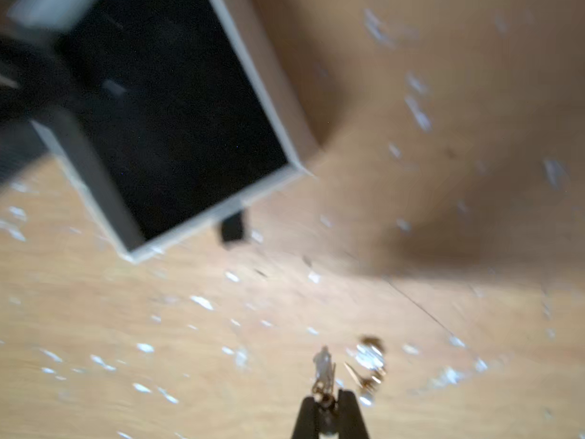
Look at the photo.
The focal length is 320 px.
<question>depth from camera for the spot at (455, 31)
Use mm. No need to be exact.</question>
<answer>97mm.</answer>
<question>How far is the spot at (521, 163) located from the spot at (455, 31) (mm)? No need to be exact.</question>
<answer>I get 45mm.</answer>
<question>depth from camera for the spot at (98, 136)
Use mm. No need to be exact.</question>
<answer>About 114mm.</answer>
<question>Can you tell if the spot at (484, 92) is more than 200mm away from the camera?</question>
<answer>No.</answer>
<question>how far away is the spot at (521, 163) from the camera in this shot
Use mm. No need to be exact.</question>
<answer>The spot at (521, 163) sits about 101mm away.</answer>
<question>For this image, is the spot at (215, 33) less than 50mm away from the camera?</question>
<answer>No.</answer>
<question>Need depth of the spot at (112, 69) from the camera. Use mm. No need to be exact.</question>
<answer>Maybe 104mm.</answer>
